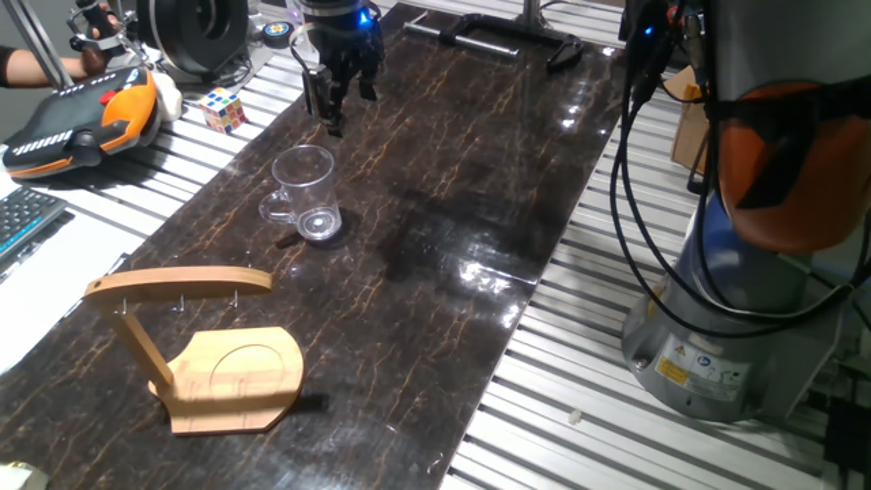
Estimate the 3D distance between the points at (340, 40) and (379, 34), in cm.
10.4
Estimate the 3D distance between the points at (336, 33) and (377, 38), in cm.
10.9
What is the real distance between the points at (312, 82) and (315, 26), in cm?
6.1
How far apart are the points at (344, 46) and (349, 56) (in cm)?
3.9
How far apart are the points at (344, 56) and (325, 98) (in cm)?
5.8
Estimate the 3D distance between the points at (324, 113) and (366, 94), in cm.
12.5
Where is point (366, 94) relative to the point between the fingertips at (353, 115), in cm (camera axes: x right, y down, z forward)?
1.6, -3.3, 2.3
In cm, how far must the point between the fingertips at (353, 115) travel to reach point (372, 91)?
4.5
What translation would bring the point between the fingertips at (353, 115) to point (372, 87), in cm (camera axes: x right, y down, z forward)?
2.4, -3.9, 1.0
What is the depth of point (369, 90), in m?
0.85
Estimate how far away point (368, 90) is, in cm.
85.1
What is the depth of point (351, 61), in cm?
75.3
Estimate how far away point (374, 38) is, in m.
0.80
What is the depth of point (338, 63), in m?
0.74
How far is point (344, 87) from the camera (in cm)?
76.2
